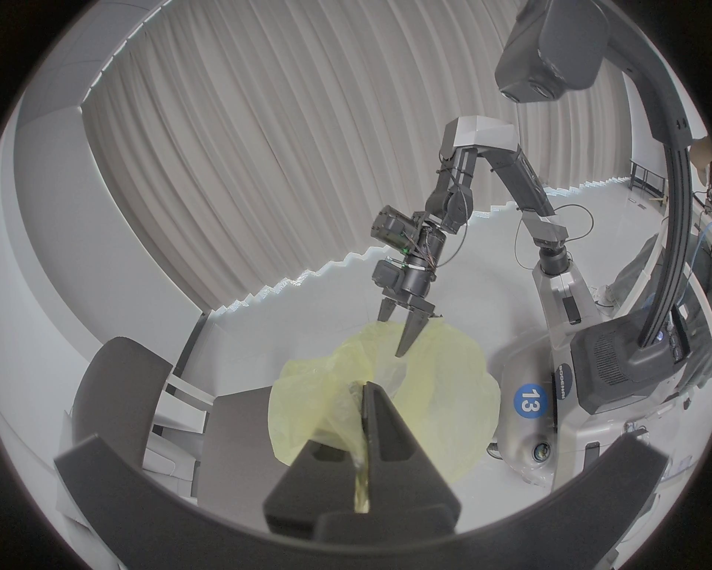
Calculate the distance from pixel (488, 305) to pixel (234, 330). I need it in m. Digits only. Answer: 1.85
What depth does the camera see pixel (457, 264) at (m)? Digits only. Answer: 1.16
Answer this for the image: pixel (228, 246) closer to the camera than pixel (494, 238)? Answer: No
What's the length of the vector from pixel (223, 294) to pixel (494, 238) (m)? Digits only. Answer: 2.40
Estimate the true distance between pixel (517, 396) and pixel (228, 246). I need it in m. Digits only. Answer: 1.93
Pixel (488, 305) and pixel (234, 330): which is further from the camera? Answer: pixel (234, 330)
